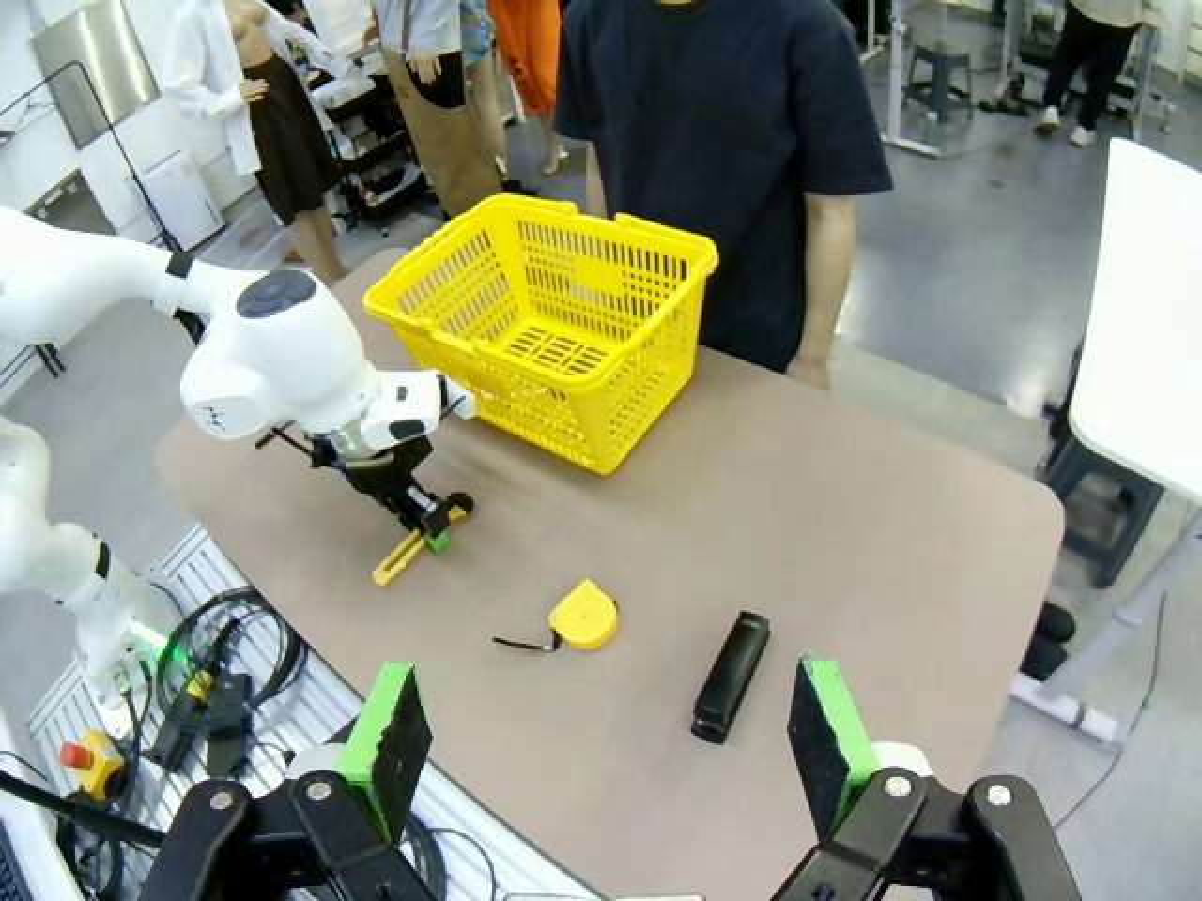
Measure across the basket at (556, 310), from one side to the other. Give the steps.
Real span ≈ 27.6 cm
Edge pixels: (489, 421), (583, 214)
Apparent span = √((583 - 489)² + (421 - 214)²) = 227 px
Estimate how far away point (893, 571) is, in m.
0.64
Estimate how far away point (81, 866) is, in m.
0.64
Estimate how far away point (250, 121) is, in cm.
186.9
